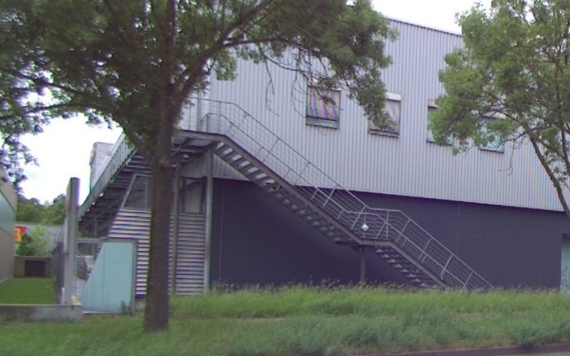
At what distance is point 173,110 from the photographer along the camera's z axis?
13.2m

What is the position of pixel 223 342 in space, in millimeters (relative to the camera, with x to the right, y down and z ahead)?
(-979, 2607, 11362)

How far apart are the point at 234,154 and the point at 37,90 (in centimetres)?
991

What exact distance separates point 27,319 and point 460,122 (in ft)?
33.6

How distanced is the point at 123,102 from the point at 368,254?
1612 centimetres

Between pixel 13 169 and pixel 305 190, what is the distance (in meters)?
12.6

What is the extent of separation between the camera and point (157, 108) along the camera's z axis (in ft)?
42.7

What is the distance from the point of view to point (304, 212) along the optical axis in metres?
25.8

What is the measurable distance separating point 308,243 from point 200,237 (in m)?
3.95

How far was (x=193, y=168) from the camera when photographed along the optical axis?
27.1 metres

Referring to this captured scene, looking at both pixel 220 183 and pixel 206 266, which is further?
pixel 220 183

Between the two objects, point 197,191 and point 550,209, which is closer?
point 197,191

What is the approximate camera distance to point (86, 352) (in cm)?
1056

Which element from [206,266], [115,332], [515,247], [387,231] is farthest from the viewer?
[515,247]

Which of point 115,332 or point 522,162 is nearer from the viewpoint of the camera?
point 115,332

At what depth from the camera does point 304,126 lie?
2652 cm

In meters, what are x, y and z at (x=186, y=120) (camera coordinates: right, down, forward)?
(-2.96, -1.70, 22.78)

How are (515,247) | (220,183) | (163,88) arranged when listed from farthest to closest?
(515,247)
(220,183)
(163,88)

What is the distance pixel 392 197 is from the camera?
27.6 m

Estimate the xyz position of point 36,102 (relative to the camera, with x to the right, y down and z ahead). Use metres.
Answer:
(-4.71, -1.35, 14.72)

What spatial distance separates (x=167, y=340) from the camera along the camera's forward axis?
11.2 meters

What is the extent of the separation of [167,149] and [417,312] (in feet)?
18.4

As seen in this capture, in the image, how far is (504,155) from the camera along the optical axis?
96.0ft
